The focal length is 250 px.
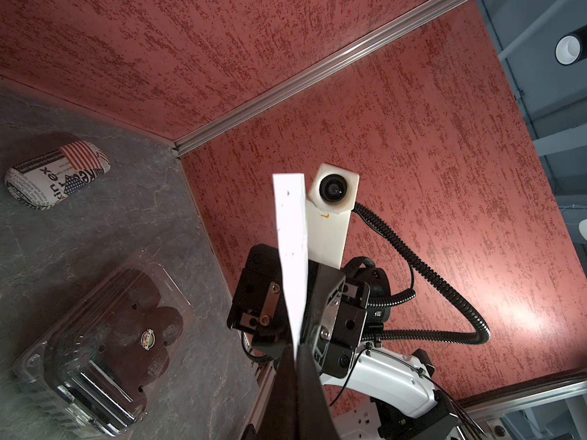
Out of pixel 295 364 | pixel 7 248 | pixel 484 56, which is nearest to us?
pixel 295 364

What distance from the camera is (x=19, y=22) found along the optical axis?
1.070ft

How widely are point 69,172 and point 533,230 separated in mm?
1039

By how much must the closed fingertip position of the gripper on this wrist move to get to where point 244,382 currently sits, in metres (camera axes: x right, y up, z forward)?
(-0.129, -0.350, 0.559)

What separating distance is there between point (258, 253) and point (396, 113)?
679 millimetres

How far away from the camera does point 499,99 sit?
662mm

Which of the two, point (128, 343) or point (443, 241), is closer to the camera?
point (128, 343)

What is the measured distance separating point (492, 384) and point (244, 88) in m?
1.059

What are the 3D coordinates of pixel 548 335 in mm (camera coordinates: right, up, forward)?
(709, -300, 677)

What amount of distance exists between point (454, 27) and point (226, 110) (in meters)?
0.676

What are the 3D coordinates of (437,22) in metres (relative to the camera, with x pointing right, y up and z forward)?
(0.399, 0.514, 0.675)

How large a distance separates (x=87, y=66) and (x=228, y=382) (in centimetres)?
66.4

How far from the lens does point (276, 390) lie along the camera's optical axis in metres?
0.072

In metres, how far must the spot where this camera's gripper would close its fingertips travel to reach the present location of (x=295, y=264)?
0.039

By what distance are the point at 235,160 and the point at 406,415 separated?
72.0cm

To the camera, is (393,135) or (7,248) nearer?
(7,248)

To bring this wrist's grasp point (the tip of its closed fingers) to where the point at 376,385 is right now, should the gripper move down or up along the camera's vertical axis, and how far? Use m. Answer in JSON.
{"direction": "down", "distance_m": 0.157}

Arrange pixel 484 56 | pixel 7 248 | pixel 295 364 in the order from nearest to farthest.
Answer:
pixel 295 364, pixel 7 248, pixel 484 56

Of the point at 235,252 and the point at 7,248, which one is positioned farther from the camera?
the point at 235,252

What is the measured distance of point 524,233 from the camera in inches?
26.43

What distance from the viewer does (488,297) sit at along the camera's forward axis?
0.697m

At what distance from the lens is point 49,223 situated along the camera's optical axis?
0.358 m

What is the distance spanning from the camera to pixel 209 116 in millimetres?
743

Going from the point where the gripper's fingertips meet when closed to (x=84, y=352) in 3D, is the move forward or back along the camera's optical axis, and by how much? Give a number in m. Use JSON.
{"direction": "forward", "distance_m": 0.173}

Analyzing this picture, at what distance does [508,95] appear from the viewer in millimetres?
658

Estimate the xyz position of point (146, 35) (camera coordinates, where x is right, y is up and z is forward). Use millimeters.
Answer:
(-243, 288, 411)

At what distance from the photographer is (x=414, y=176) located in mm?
711
